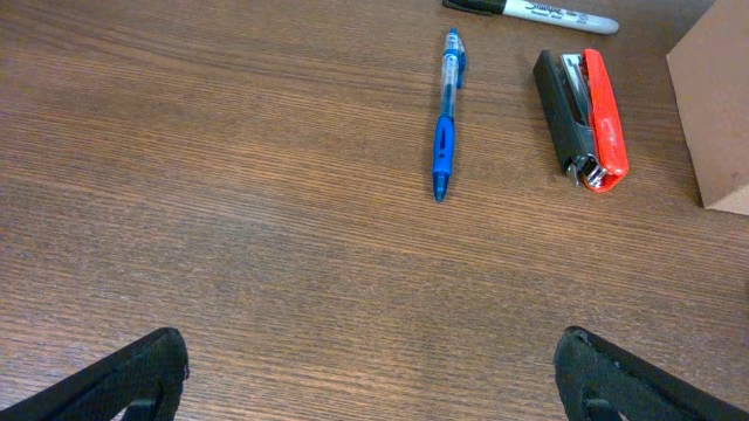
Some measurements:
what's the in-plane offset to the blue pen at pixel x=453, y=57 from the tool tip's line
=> right 53 millimeters; up 53 millimeters
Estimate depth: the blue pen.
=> 256 millimeters
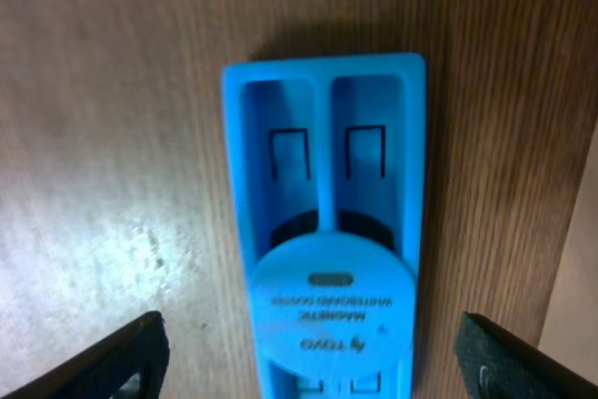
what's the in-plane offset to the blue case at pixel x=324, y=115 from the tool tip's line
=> right 2 millimeters; up 51 millimeters
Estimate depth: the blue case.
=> 97 millimeters
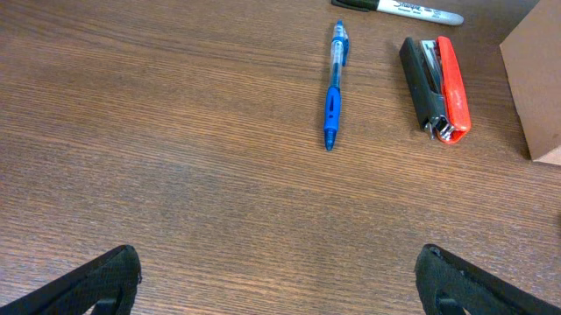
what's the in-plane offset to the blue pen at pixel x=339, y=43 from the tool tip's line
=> right 53 millimeters; up 53 millimeters
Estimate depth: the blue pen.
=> 256 millimeters
